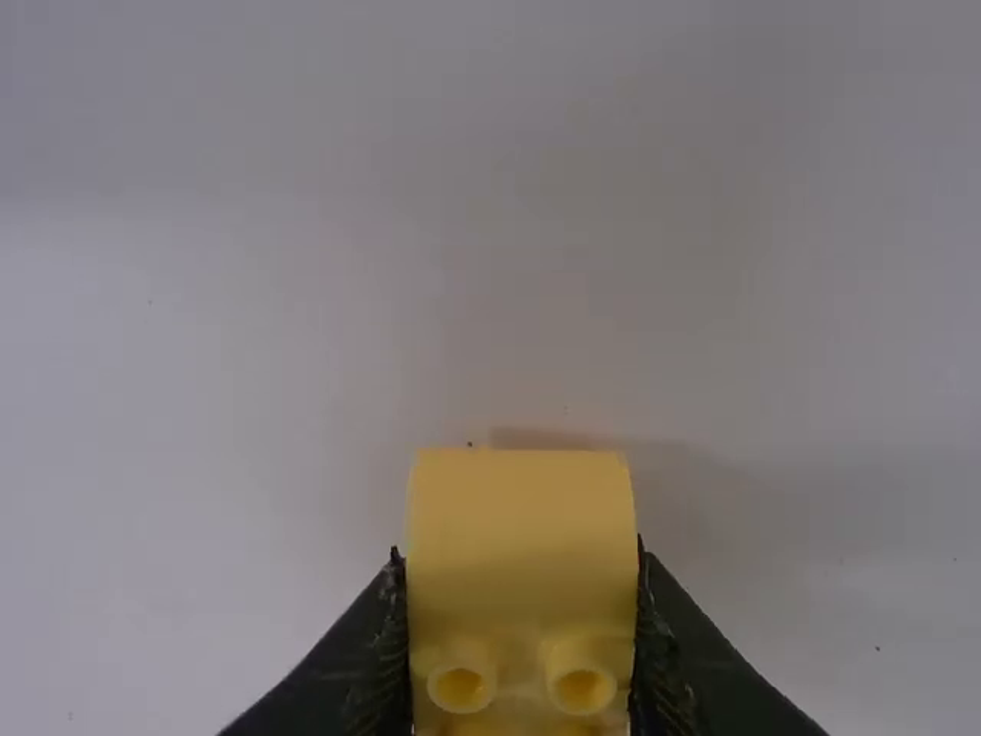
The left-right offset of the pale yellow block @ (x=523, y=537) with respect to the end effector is 0.002 m to the right.
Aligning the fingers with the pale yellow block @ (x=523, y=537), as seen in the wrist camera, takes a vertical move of 0.017 m up.
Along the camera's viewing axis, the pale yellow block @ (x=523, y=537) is 0.081 m out.
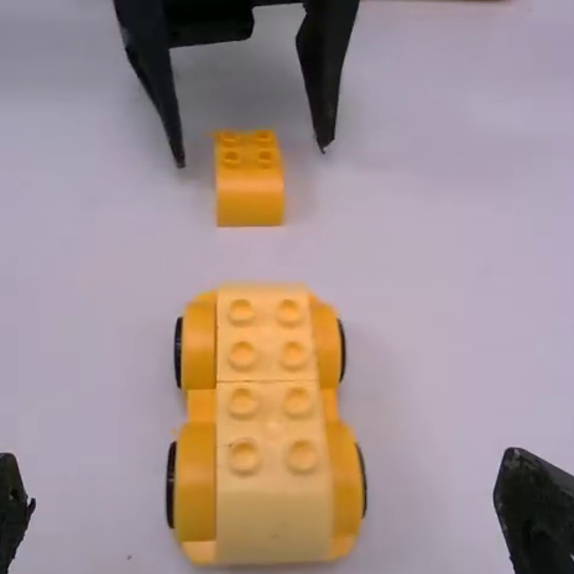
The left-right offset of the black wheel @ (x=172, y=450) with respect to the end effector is 0.028 m to the left.
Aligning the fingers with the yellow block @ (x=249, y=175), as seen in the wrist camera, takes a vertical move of 0.027 m up.
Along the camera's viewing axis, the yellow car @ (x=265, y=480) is 0.133 m out.
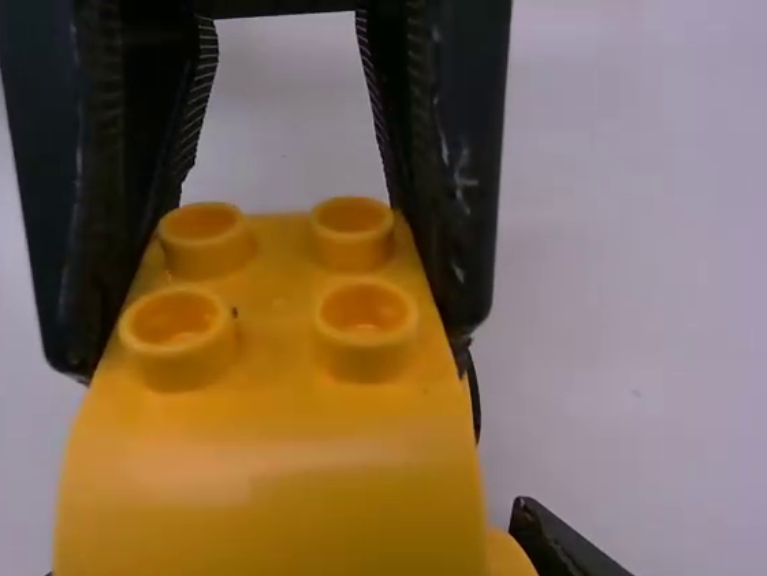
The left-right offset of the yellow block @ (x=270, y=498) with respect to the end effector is 0.007 m to the left.
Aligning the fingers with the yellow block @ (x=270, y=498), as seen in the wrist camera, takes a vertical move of 0.038 m up.
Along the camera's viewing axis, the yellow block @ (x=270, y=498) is 0.049 m out.
